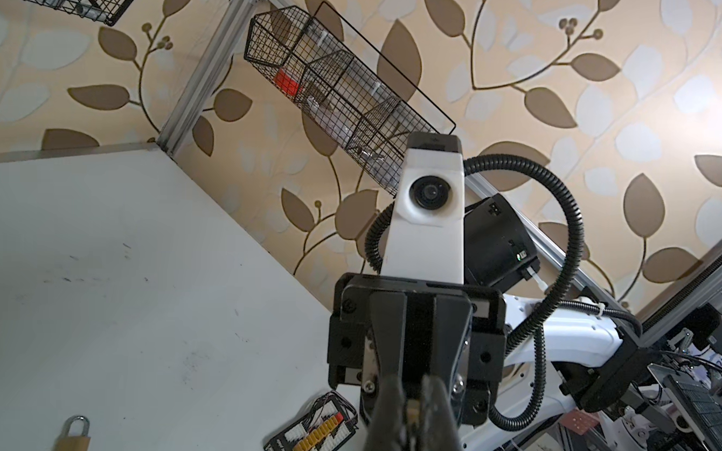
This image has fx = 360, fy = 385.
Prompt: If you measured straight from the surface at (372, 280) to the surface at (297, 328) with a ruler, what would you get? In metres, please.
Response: about 0.556 m

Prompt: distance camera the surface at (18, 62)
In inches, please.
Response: about 22.6 in

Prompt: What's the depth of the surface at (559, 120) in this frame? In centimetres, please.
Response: about 62.7 cm

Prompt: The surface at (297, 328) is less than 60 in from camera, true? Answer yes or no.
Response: yes

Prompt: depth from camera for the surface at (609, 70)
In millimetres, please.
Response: about 578 mm

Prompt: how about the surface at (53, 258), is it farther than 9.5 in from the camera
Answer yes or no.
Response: yes

